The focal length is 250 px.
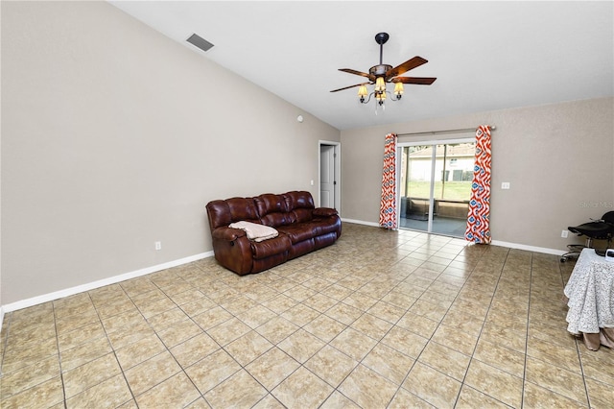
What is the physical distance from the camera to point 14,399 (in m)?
1.54

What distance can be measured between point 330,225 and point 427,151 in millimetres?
2760

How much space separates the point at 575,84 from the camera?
11.0 feet

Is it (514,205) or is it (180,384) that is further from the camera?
(514,205)

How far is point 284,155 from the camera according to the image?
5.18 meters

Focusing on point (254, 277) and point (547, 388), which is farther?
point (254, 277)

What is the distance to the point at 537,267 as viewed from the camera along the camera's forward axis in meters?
3.55

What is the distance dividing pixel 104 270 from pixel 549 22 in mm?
5504

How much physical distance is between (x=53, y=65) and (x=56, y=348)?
9.07 feet

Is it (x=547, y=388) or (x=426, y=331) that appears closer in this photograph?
(x=547, y=388)

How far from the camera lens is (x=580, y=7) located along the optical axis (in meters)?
2.21

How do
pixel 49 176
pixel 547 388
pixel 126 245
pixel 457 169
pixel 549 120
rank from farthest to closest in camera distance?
pixel 457 169, pixel 549 120, pixel 126 245, pixel 49 176, pixel 547 388

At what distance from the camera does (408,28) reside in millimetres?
2670

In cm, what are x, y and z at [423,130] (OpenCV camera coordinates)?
(242, -154, 520)

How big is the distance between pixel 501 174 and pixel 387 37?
130 inches

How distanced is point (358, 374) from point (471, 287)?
206cm

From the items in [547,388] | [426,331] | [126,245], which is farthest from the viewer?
[126,245]

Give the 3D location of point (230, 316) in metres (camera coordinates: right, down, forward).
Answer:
(-0.73, 1.08, 2.41)

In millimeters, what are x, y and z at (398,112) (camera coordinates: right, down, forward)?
(1831, -1831, 5000)

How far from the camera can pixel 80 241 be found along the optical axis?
2.89 metres

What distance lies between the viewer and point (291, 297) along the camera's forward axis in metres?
2.77

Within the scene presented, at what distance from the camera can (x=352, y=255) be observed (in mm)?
4117

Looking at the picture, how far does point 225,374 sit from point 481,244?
482cm
